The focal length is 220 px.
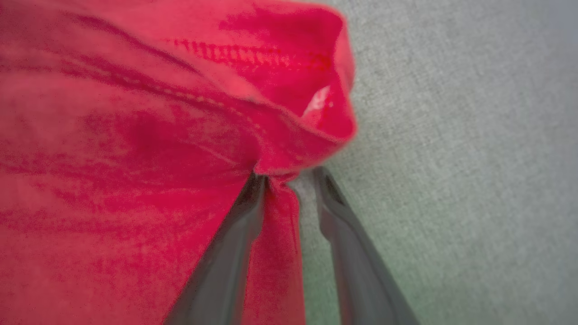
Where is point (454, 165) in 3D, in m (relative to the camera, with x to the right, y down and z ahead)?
(0.076, 0.002, 0.099)

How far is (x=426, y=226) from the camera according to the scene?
0.312 ft

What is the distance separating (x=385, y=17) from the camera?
0.333 feet

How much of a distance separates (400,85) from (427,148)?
0.031 meters

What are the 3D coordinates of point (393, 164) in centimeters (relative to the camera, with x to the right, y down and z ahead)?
(4.6, 0.2, 9.6)

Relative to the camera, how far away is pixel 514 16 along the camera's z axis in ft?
0.378

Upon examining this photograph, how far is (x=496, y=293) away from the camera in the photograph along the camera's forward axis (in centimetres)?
9.6

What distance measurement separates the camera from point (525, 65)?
11.2cm

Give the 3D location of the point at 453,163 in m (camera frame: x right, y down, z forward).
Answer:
(0.076, 0.001, 0.099)

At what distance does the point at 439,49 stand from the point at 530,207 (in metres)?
0.090

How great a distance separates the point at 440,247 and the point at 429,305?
26 mm

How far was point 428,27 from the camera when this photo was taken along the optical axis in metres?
0.104

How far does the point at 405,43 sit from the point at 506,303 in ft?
0.434

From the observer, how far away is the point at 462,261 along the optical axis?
0.314ft

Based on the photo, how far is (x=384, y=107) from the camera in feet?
0.319

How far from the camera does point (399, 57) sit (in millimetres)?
100

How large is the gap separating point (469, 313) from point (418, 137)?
83 mm
